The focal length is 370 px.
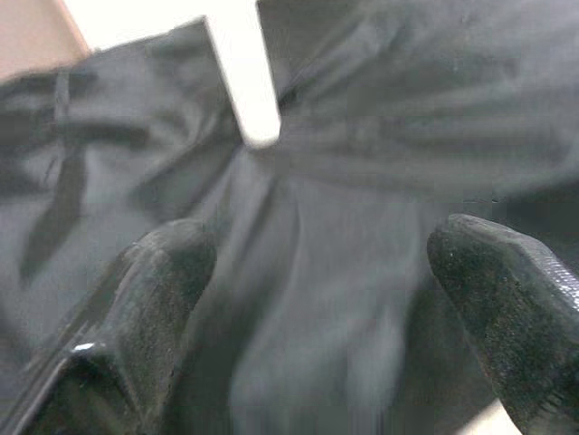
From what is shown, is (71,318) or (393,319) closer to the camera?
(71,318)

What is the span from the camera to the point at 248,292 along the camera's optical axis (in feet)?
0.409

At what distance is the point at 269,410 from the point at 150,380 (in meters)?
0.044

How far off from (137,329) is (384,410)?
7.3cm

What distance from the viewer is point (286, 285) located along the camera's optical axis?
12.6cm

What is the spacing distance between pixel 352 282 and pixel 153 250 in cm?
7.1

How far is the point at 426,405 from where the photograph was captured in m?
0.102

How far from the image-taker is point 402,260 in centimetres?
12.6

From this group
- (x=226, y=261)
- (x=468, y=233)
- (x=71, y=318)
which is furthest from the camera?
(x=226, y=261)

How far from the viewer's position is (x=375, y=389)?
10.3cm

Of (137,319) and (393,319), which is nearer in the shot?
(137,319)

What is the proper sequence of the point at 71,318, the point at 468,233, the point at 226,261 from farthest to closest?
the point at 226,261, the point at 468,233, the point at 71,318

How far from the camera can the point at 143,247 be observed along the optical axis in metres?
0.076

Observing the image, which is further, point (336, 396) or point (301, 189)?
point (301, 189)

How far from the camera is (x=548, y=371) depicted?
0.201ft

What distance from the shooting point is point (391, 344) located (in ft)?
0.360

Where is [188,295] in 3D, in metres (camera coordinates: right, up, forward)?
(-0.024, -0.018, 0.084)

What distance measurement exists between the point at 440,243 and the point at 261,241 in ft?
0.223

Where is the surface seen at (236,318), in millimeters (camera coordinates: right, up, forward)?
(-18, -32, 117)

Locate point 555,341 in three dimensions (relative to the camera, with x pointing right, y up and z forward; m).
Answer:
(0.043, -0.020, 0.060)

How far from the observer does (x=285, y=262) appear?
13.3cm
